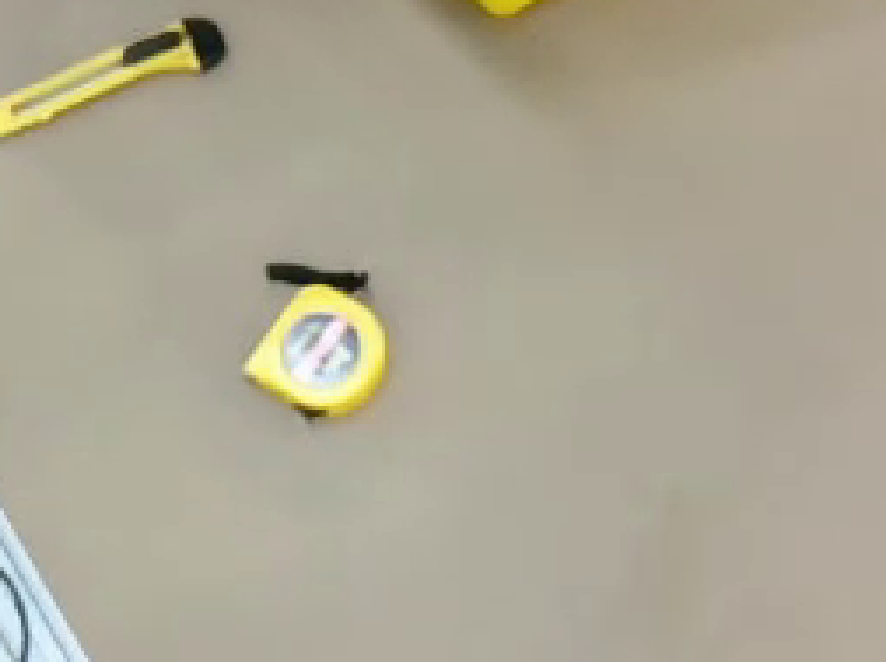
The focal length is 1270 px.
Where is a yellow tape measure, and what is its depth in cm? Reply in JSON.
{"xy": [316, 359], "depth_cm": 61.7}
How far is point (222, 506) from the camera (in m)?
0.620
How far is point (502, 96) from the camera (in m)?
0.678
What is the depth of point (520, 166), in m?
0.662
